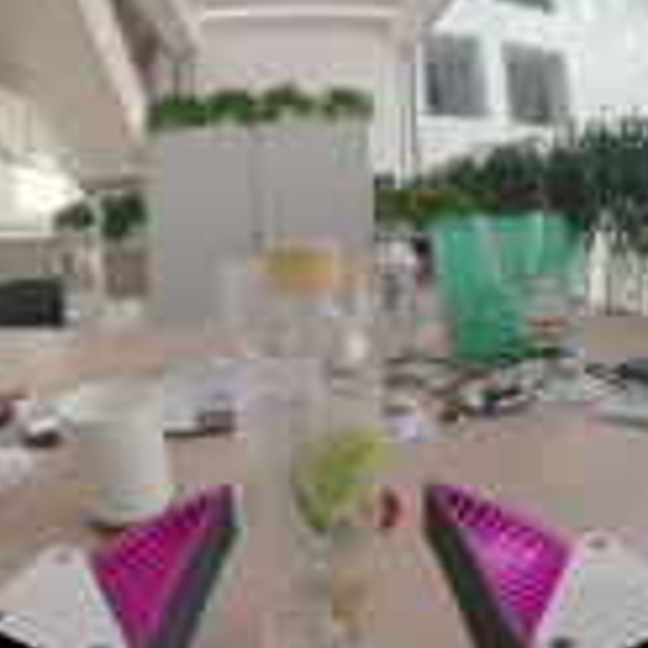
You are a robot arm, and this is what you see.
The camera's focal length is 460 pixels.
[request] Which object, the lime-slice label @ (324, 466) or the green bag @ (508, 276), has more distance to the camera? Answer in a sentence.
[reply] The green bag is deeper.
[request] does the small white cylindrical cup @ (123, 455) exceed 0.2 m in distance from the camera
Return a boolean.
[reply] true
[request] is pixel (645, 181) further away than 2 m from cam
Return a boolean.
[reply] true
